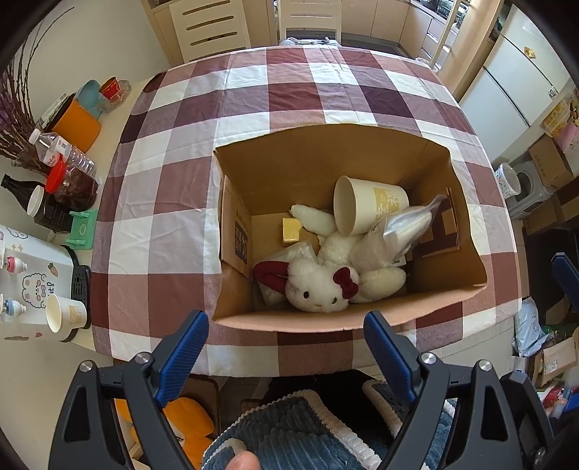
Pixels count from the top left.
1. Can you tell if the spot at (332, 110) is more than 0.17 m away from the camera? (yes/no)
yes
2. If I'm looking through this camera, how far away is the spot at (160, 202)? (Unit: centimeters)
The spot at (160, 202) sits about 31.9 cm away.
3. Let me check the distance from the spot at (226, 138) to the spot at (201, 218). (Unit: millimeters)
roughly 154 mm
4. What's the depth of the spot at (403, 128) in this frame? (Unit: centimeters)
Roughly 35.4 cm from the viewpoint.
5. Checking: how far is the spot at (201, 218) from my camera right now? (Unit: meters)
The spot at (201, 218) sits about 0.318 m away.
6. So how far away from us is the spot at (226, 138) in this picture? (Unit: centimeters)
I'd say 35.4 cm.
